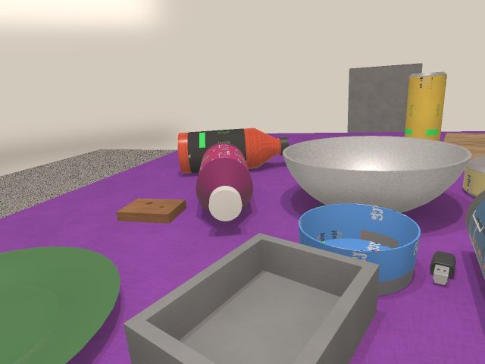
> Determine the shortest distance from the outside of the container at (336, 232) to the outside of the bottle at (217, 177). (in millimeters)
roughly 61 millimeters
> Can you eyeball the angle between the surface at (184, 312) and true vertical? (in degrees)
roughly 0 deg
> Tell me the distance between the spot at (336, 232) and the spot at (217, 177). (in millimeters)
roughly 120 millimeters
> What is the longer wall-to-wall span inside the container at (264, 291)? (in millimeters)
roughly 96 millimeters
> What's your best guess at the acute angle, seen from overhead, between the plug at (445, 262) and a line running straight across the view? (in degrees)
roughly 55 deg
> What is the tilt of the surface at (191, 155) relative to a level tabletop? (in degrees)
roughly 86 deg
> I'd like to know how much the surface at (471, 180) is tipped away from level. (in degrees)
roughly 90 deg
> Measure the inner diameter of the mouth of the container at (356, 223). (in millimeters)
roughly 80 millimeters
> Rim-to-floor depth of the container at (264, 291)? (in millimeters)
roughly 24 millimeters
